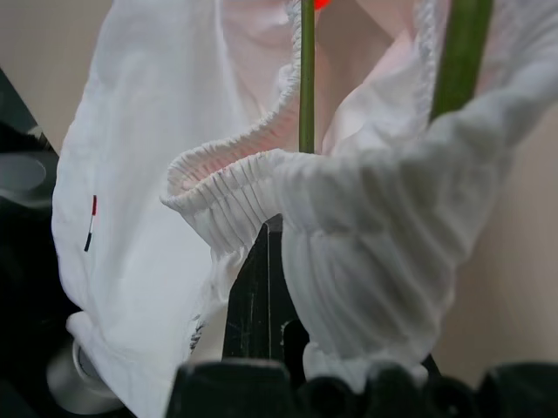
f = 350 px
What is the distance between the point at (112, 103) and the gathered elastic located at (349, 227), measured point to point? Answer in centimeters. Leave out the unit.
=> 20.9
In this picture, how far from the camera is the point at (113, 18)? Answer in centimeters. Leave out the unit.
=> 23.0
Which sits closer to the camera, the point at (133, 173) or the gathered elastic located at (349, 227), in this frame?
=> gathered elastic located at (349, 227)
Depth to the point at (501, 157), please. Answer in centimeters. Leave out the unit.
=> 9.6
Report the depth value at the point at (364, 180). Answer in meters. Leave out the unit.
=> 0.087
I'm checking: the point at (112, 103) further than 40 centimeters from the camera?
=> no
